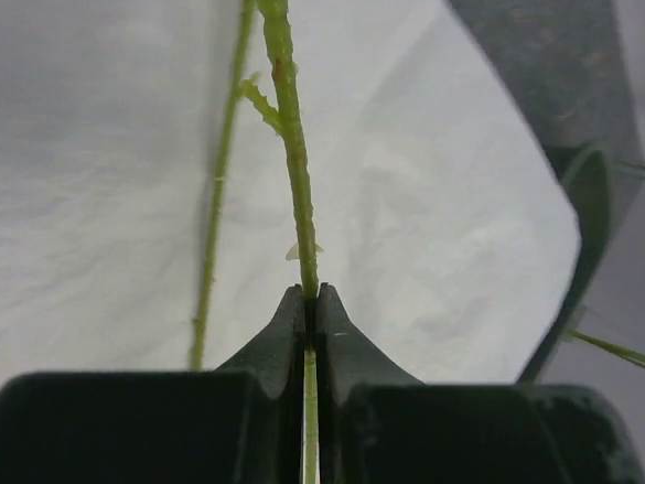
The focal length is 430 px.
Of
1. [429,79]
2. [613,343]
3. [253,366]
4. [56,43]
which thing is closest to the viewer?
[253,366]

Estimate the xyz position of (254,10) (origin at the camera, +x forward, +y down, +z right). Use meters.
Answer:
(0.178, -0.097, -0.029)

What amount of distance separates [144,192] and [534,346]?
333 mm

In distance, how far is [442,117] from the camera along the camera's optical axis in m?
0.26

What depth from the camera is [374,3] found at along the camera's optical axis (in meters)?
0.22

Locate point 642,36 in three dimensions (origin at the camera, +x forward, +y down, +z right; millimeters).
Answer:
(500, -238, 371)

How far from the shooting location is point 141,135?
0.553ft

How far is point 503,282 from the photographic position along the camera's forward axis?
1.062 ft

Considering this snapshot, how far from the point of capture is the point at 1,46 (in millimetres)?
131

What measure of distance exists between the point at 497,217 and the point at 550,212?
0.06 meters

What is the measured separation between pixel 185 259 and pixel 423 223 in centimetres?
15.1

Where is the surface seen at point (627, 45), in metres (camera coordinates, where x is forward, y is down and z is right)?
(0.497, -0.227, 0.353)

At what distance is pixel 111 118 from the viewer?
0.16m

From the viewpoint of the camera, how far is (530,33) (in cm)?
34.2

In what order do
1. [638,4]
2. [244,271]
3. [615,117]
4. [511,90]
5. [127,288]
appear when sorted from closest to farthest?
[127,288]
[244,271]
[511,90]
[638,4]
[615,117]

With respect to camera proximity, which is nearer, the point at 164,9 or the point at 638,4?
the point at 164,9

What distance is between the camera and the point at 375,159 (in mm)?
254

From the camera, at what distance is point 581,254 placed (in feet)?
1.73

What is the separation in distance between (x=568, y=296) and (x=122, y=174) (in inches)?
20.62

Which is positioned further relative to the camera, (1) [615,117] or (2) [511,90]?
(1) [615,117]

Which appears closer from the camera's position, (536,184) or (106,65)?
(106,65)

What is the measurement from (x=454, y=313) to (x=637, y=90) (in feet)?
1.65

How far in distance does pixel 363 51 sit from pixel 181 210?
12.4 cm
